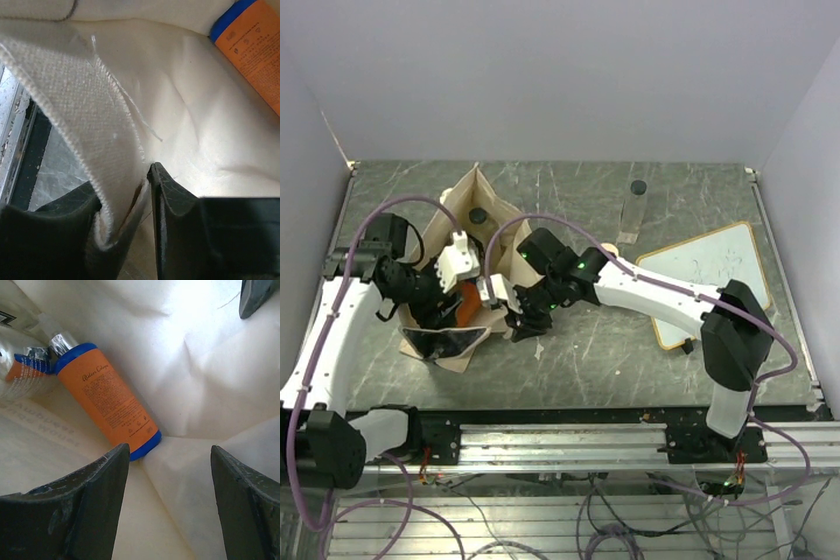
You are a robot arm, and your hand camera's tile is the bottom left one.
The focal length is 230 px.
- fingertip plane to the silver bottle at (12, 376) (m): 0.075
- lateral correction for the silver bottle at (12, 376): left
